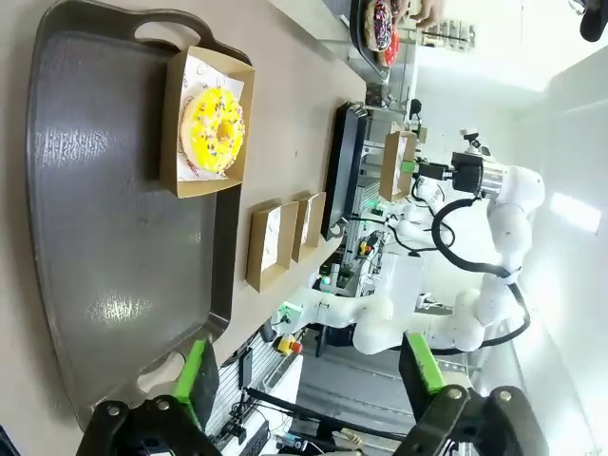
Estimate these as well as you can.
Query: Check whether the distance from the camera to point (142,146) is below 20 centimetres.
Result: No
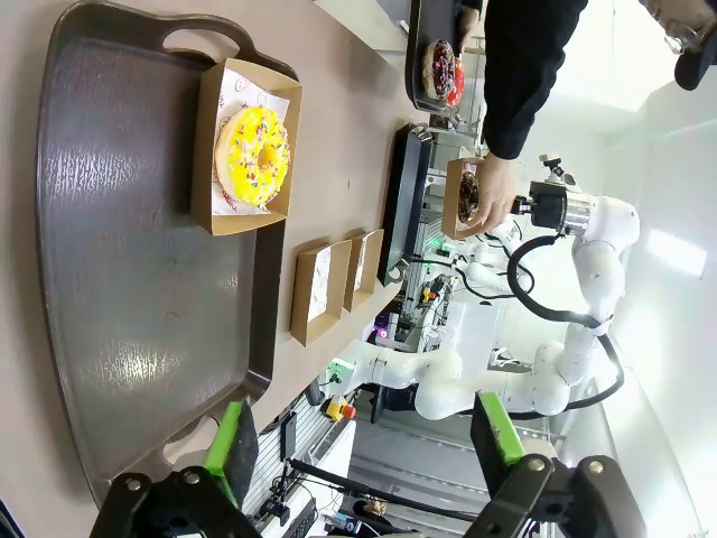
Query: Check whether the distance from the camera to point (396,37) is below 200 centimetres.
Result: No
